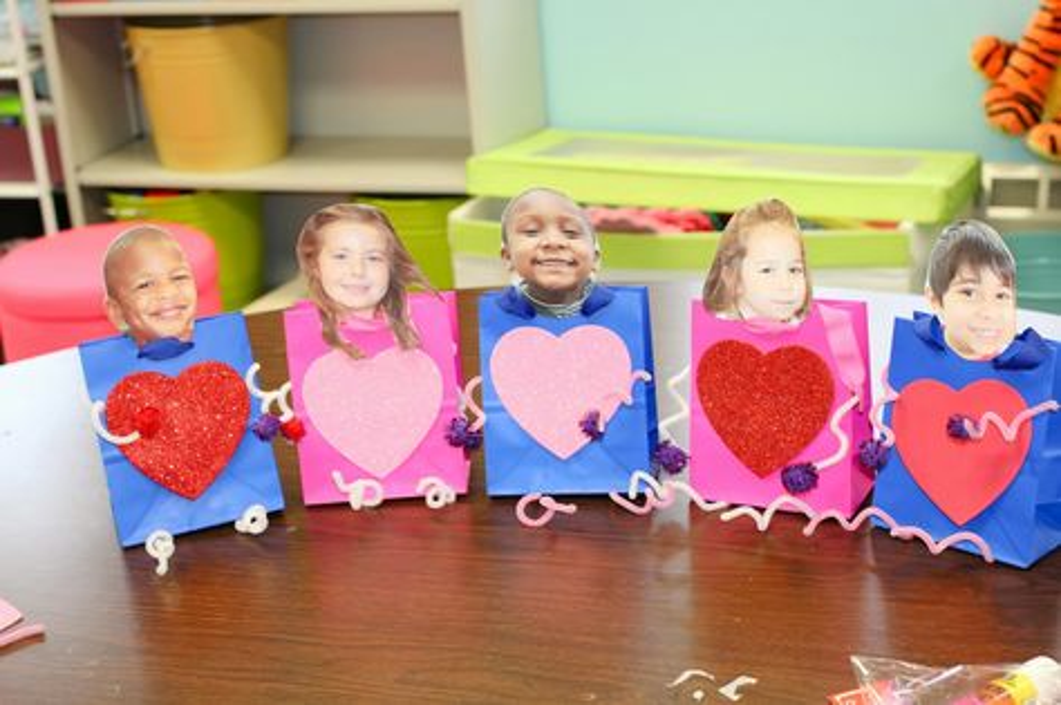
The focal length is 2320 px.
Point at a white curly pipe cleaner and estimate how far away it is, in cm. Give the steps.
Position in the image: (858, 522)
Endpoints: (724, 513), (990, 547)
Apparent span = √((990 − 724)² + (547 − 513)²) = 268 px
Real span ≈ 21.8 cm
Distance from the camera = focal length × real span ÷ apparent span = 2320 × 21.8 ÷ 268 = 188.7 cm
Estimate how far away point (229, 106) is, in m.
3.78
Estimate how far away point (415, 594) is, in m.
1.82
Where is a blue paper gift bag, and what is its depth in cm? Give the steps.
Position in the image: (240, 466)
Endpoints: (195, 323), (198, 529)
Apparent span = √((198 − 195)² + (529 − 323)²) = 206 px
Real span ≈ 17.1 cm
Distance from the camera = focal length × real span ÷ apparent span = 2320 × 17.1 ÷ 206 = 192.6 cm
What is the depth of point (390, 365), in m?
1.95
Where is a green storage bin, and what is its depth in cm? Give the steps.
Position in the image: (218, 224)
Endpoints: (108, 193), (260, 262)
Apparent span = √((260 − 108)² + (262 − 193)²) = 167 px
Real span ≈ 28.8 cm
Distance from the camera = focal length × real span ÷ apparent span = 2320 × 28.8 ÷ 167 = 400.1 cm
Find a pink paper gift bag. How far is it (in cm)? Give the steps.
Position in the image: (780, 406)
Endpoints: (750, 504), (815, 303)
Apparent span = √((815 − 750)² + (504 − 303)²) = 211 px
Real span ≈ 17.2 cm
Distance from the camera = focal length × real span ÷ apparent span = 2320 × 17.2 ÷ 211 = 189.1 cm
